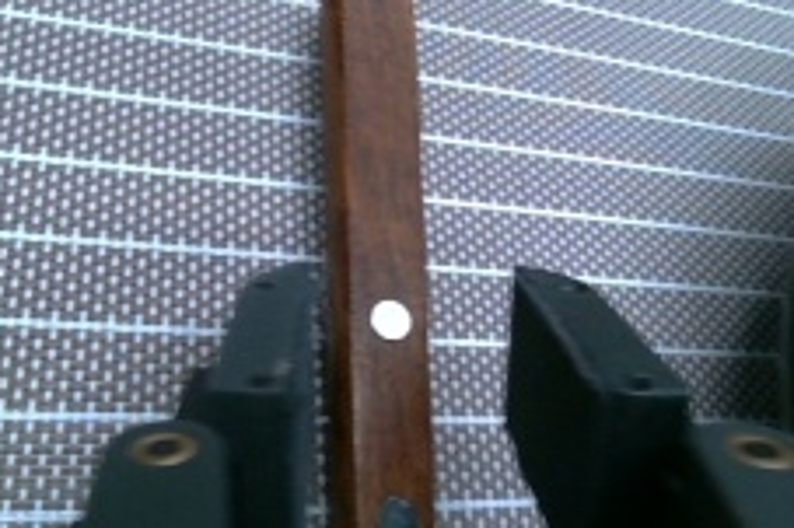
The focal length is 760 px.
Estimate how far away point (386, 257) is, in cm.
9.9
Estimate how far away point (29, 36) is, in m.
0.120
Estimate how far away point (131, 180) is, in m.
0.117
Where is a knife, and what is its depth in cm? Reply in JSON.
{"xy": [369, 47], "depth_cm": 11.4}
